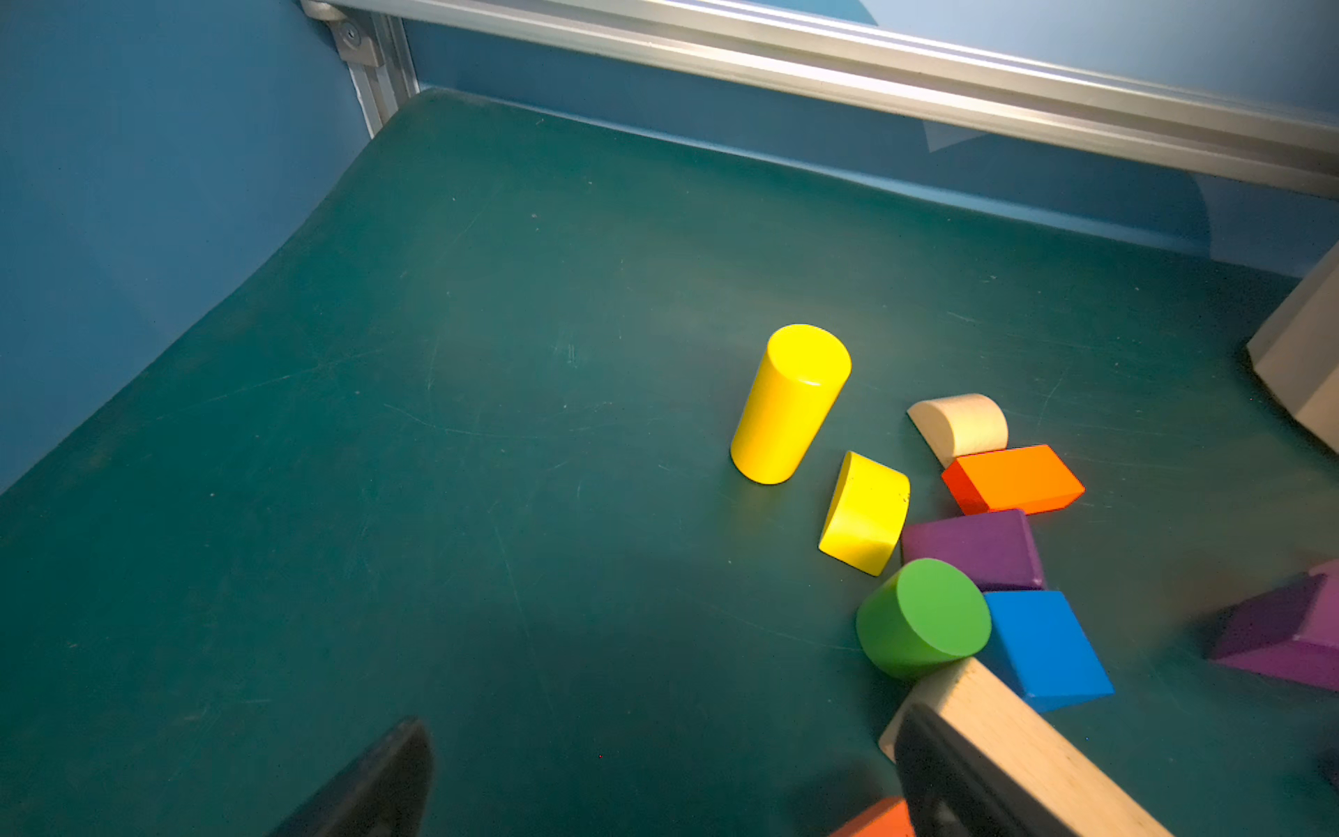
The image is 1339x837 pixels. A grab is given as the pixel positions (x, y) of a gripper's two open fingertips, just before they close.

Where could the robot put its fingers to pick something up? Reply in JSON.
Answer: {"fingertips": [[723, 386], [845, 444]]}

